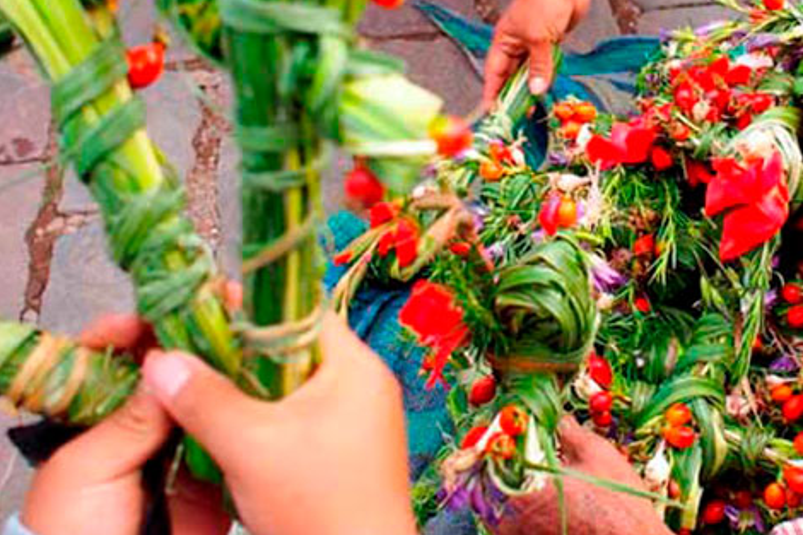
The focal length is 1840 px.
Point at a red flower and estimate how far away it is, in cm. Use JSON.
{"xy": [747, 202], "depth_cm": 135.0}
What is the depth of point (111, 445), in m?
1.00
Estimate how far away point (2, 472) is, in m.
1.78
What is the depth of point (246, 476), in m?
0.95
